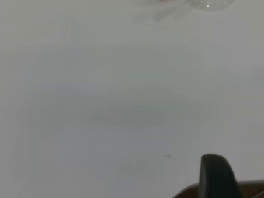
For this image, determine the depth of point (247, 72). Tell me briefly.
About 20.6 inches from the camera.
For this image, determine the depth of point (145, 98). Tell me briefly.
About 19.9 inches from the camera.
For this image, determine the depth of point (230, 78). Tell me briefly.
About 20.4 inches from the camera.
For this image, determine the depth of point (198, 19). Tell me briefly.
About 22.1 inches from the camera.
For this image, determine the depth of point (107, 141). Tell me briefly.
About 18.9 inches from the camera.
